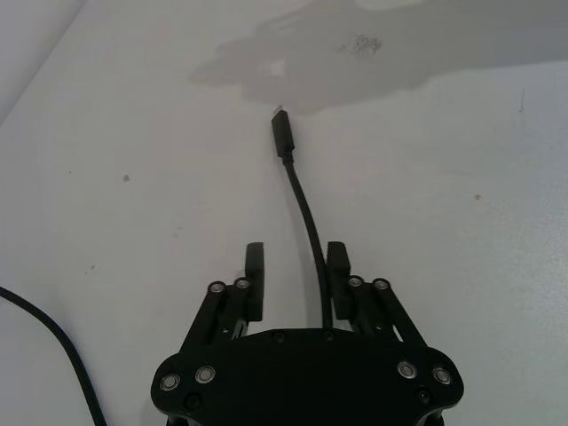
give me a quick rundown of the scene A black two-finger gripper is open over a pale surface, with a thin black cable running between its fingers and ending in a connector ahead of them. Another stretch of black cable curves in at the lower left. A soft shadow falls across the top of the view.
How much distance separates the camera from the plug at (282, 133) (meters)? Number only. 0.201
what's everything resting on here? It's a plain, pale, flat surface that looks like a tabletop.
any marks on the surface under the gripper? a few small dark specks and scuffs
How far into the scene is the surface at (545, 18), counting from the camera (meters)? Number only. 0.217
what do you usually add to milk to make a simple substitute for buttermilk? lemon juice or vinegar
